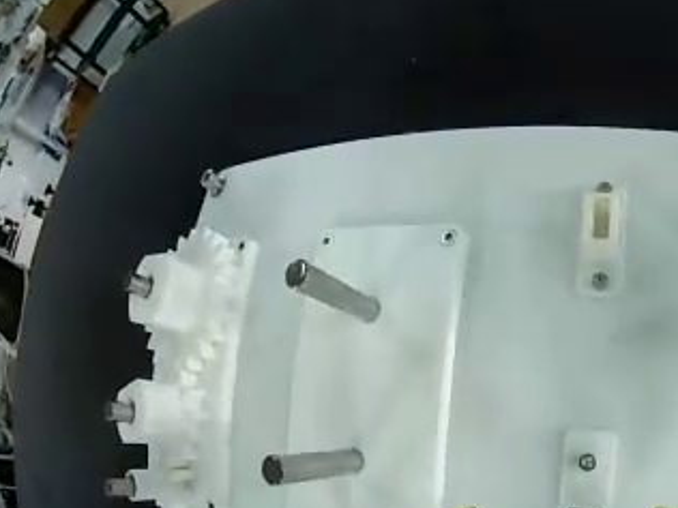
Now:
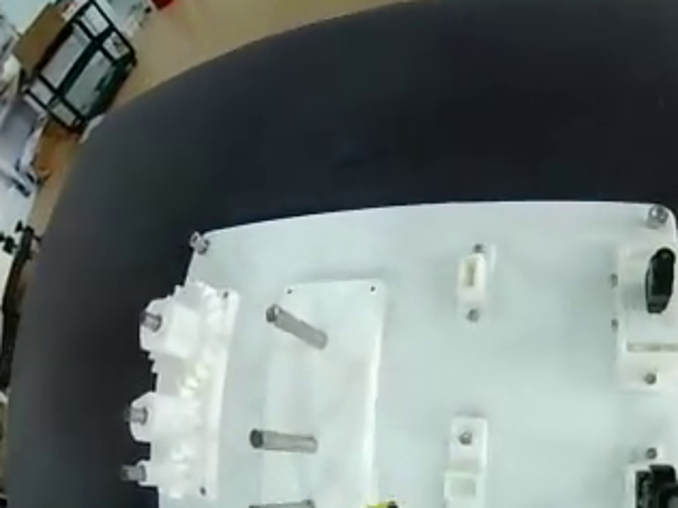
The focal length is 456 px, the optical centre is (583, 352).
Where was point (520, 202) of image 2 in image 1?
[655, 133]
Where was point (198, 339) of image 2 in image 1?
[202, 307]
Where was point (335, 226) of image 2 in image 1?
[392, 155]
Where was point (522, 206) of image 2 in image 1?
[658, 138]
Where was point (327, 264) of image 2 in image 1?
[379, 205]
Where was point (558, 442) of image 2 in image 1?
out of view
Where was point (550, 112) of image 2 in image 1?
[676, 32]
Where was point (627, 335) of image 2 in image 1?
out of view
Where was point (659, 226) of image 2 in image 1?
out of view
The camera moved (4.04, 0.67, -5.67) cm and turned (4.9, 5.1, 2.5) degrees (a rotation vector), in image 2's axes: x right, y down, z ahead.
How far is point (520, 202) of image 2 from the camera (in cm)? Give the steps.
Same point in image 1: (655, 133)
Lens distortion: too large to triangulate
Estimated depth ≈ 21.6 cm
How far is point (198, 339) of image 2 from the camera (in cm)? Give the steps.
Same point in image 1: (202, 307)
Lens distortion: too large to triangulate
Estimated depth ≈ 17.6 cm
